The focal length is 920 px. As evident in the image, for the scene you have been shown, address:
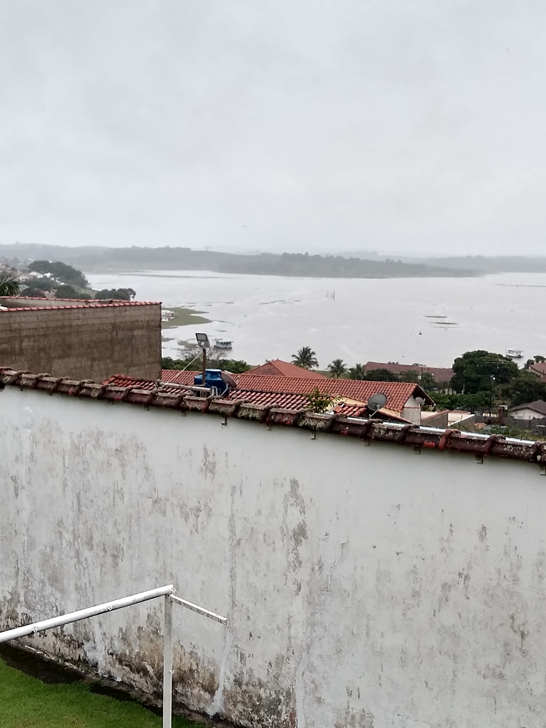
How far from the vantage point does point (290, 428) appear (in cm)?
674

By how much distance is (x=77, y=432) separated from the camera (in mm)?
8428

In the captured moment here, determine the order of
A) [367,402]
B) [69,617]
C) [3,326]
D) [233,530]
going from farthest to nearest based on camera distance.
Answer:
[367,402]
[3,326]
[233,530]
[69,617]

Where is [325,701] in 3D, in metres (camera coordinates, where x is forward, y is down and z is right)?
(6.55, 2.45, 0.38)

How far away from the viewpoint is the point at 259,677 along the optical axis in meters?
6.97

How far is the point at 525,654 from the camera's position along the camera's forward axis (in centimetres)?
554

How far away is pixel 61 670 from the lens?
8.52m

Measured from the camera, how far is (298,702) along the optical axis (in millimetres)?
6721

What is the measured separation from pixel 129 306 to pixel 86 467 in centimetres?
1775

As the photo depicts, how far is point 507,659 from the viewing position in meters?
5.63

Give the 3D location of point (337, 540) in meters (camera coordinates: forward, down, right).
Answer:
(6.47, 1.26, 0.46)

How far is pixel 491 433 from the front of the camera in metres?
5.67

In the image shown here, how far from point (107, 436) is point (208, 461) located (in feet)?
4.10

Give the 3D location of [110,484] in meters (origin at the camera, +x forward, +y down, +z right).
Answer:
(8.14, 1.07, -1.41)

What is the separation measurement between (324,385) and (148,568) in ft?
121

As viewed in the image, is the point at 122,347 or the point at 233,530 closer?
the point at 233,530

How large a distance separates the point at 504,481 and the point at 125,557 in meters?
3.76

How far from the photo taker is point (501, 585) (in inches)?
222

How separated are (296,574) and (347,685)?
2.86 feet

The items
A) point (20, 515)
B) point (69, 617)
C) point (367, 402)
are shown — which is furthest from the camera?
point (367, 402)

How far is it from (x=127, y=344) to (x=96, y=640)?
17.6m

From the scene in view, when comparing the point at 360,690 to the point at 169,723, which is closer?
the point at 169,723

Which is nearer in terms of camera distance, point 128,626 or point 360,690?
point 360,690
